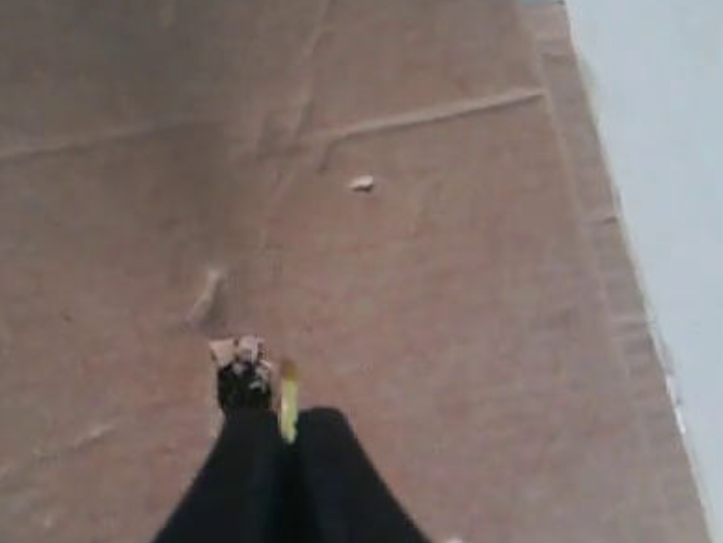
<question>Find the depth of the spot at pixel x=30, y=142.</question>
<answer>16.4 cm.</answer>
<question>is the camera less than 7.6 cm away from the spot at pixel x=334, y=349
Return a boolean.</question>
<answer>False</answer>
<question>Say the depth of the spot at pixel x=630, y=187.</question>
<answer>28.9 cm.</answer>
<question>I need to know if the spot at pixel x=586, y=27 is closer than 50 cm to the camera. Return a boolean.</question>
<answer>True</answer>
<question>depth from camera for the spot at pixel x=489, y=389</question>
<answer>16.9 cm.</answer>
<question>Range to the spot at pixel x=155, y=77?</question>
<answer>16.8 cm.</answer>
